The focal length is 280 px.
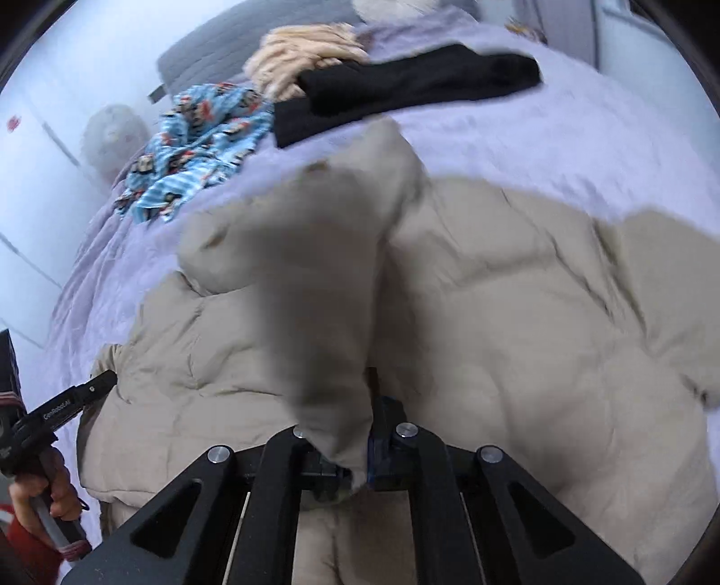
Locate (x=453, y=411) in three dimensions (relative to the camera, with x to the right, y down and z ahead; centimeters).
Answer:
(5.3, 5.4, 12.8)

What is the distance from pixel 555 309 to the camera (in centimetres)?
12.1

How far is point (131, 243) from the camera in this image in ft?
1.386

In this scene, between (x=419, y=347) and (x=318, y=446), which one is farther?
(x=419, y=347)

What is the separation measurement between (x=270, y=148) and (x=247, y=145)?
0.191ft

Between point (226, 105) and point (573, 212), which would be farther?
point (226, 105)

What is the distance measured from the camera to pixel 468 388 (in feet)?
0.426

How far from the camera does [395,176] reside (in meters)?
0.166

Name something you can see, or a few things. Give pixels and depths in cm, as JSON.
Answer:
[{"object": "jacket", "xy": [518, 338], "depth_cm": 12.6}]

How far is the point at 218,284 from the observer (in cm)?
19.7

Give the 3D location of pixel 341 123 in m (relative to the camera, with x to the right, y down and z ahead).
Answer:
(-0.014, -0.251, 0.320)

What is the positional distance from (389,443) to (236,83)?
4.143ft

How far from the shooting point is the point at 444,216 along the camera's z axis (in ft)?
0.532

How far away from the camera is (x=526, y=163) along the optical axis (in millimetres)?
203

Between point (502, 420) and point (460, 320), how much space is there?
60mm

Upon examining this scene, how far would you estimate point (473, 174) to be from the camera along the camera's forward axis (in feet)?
0.709

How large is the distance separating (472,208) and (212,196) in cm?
34.8
